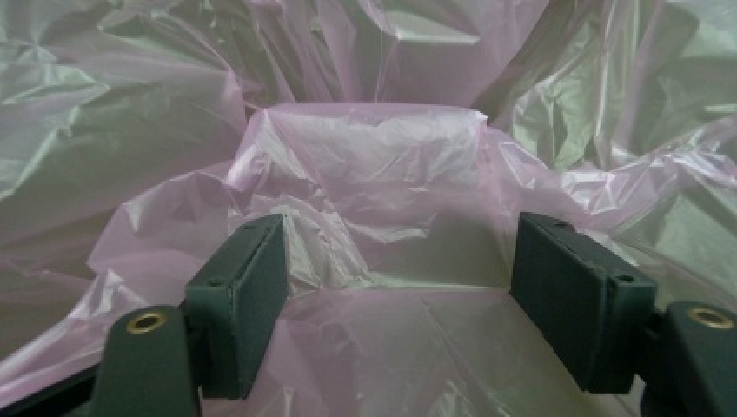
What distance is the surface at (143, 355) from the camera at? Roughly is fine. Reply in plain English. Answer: 5 centimeters, roughly.
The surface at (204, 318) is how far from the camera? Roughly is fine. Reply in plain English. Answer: Its depth is about 7 centimeters.
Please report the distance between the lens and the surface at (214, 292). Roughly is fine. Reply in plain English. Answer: It's about 6 centimeters away.
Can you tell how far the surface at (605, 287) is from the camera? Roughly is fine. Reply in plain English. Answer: The depth is 7 centimeters.
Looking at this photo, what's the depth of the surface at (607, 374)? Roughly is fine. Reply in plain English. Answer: I'd estimate 7 centimeters.
